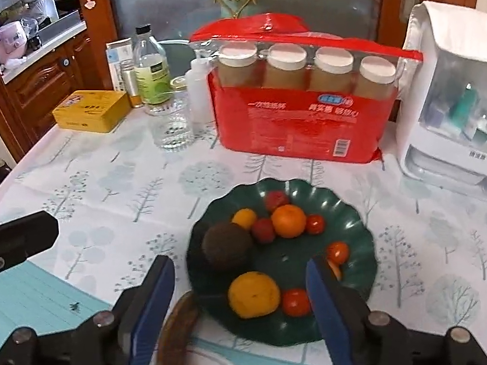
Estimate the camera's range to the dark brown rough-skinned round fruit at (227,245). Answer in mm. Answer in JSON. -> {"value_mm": 328}
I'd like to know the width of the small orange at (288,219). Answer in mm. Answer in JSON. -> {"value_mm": 45}
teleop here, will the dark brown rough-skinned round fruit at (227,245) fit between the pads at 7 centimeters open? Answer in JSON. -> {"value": true}
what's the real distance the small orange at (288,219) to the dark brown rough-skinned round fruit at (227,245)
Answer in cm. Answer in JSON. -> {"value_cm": 9.1}
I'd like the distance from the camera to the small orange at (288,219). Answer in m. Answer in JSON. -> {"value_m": 0.371}
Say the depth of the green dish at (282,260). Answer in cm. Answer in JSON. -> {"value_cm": 36.6}
